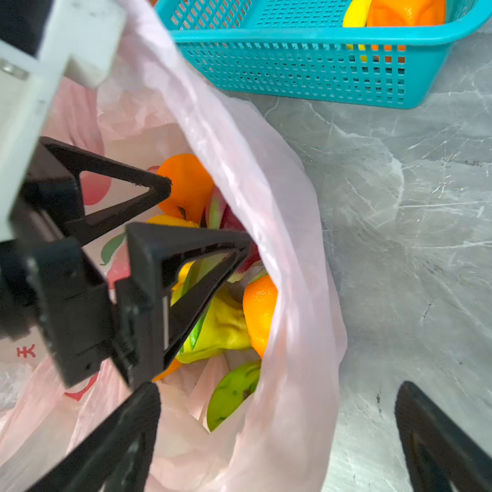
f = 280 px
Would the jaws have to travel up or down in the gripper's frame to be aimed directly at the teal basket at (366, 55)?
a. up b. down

a

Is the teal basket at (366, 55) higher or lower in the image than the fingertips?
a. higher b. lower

a

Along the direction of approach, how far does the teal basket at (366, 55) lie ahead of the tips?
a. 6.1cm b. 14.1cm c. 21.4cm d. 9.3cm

c

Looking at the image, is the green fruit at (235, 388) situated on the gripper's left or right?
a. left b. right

a

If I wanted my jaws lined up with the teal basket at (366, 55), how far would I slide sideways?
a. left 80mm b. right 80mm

b

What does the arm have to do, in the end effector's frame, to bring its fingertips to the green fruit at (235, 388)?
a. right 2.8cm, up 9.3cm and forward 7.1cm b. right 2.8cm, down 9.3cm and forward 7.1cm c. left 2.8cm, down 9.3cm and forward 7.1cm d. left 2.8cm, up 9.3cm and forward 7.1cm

c

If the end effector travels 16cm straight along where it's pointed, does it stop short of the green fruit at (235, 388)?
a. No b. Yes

a

